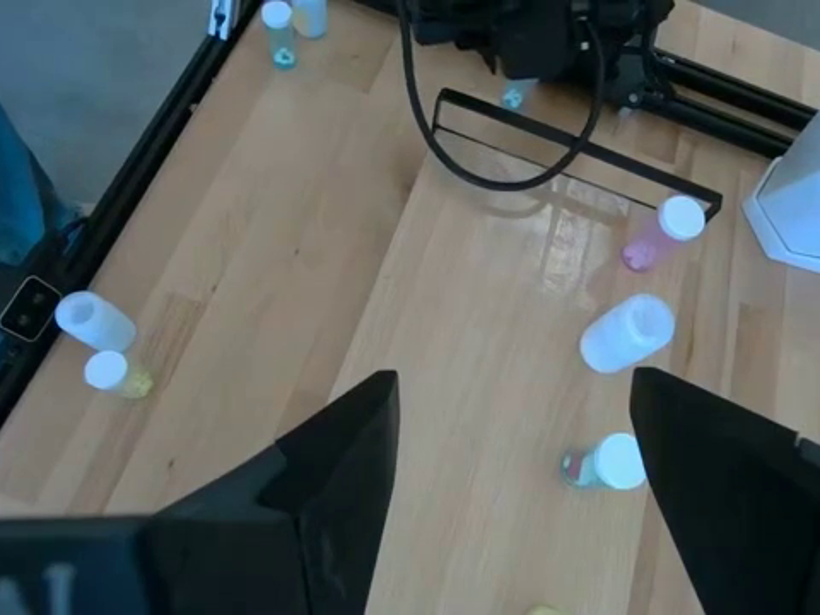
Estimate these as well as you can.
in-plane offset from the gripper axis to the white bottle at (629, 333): 7.8 cm right, then 6.3 cm down
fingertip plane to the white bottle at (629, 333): 17.7 cm
